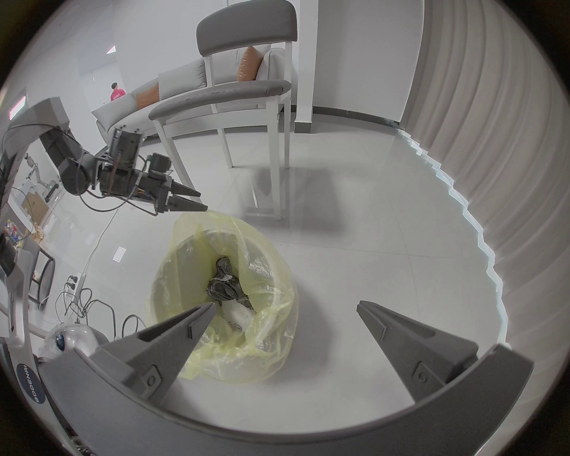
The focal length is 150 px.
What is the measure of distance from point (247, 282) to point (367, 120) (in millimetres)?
2148

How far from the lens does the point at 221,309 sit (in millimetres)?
348

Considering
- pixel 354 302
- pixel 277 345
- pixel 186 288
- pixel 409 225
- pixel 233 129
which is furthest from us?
pixel 233 129

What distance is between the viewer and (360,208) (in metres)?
0.630

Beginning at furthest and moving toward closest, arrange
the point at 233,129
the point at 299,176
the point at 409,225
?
the point at 233,129 > the point at 299,176 > the point at 409,225

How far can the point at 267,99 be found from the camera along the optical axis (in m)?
0.269

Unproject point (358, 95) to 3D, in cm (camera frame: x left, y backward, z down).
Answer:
(-81.9, -126.4, -146.9)

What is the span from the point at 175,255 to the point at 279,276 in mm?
195

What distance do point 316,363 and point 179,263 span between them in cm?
40.2

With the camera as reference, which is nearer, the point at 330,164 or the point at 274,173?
the point at 274,173

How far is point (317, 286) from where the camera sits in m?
0.442

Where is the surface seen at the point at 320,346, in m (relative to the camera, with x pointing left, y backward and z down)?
(-0.096, -0.343, 0.312)

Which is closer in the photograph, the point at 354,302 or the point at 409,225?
the point at 354,302

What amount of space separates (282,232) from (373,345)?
46.9 centimetres

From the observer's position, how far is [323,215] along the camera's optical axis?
0.608 metres

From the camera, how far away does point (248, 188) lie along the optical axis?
0.714m

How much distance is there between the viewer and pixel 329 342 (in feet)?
1.142

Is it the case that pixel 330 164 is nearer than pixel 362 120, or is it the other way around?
pixel 330 164

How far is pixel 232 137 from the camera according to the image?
43.98 inches

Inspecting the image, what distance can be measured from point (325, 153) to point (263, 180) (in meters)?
0.483

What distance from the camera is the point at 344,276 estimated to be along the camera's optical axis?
459 millimetres

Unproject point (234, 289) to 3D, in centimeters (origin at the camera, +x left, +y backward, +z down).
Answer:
(11.0, -32.3, 13.5)

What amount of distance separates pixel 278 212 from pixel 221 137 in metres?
0.521
